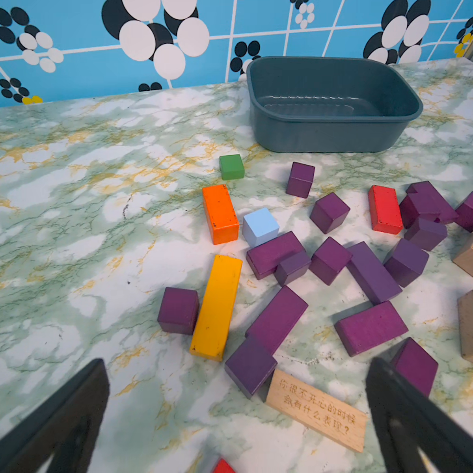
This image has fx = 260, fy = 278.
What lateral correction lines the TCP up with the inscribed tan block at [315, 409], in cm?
Something like 6.5 centimetres right.

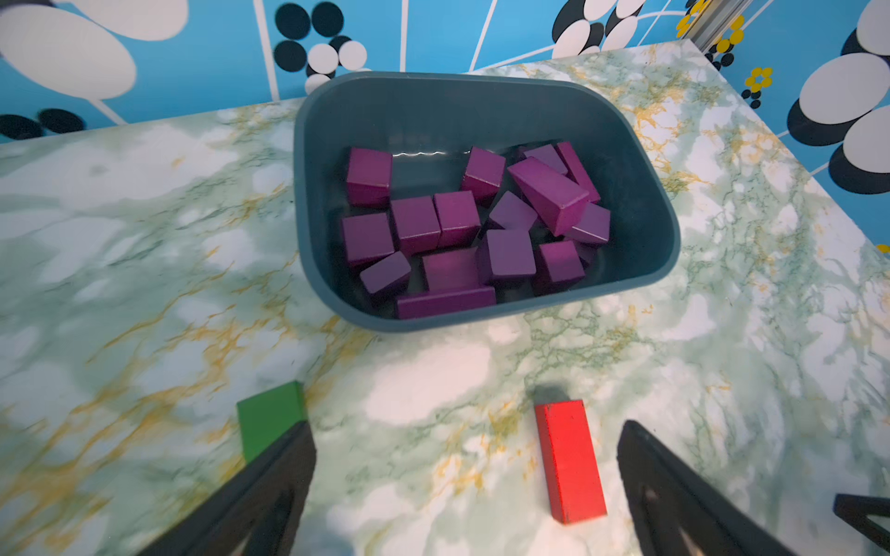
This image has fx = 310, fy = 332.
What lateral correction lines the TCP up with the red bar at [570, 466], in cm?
Something like 6.8 centimetres right.

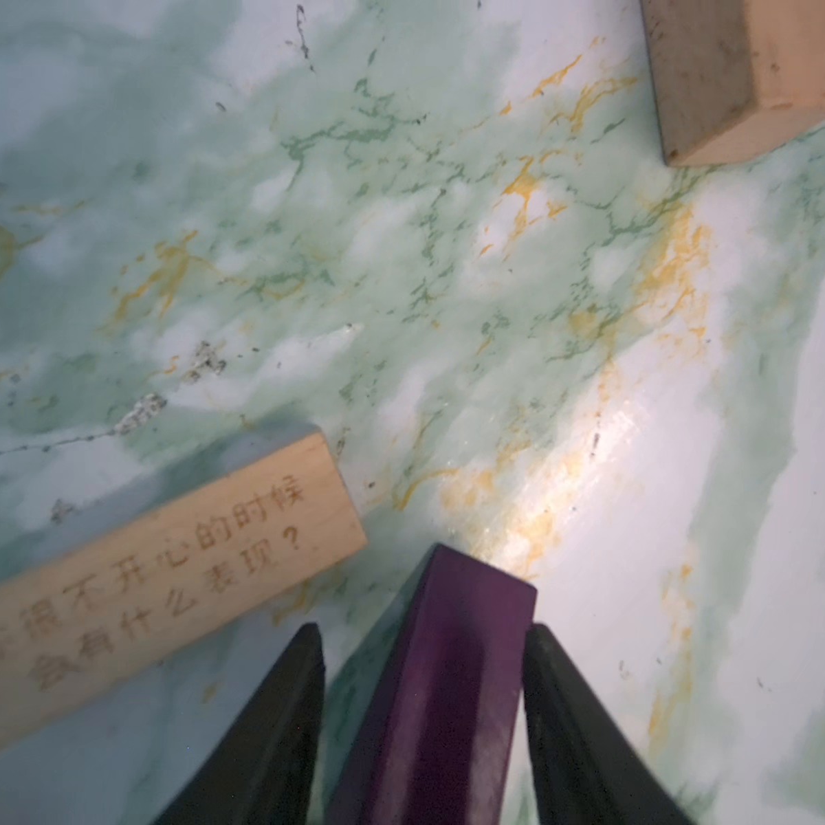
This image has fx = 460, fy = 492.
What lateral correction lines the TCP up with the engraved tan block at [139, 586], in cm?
Something like 5.2 centimetres left.

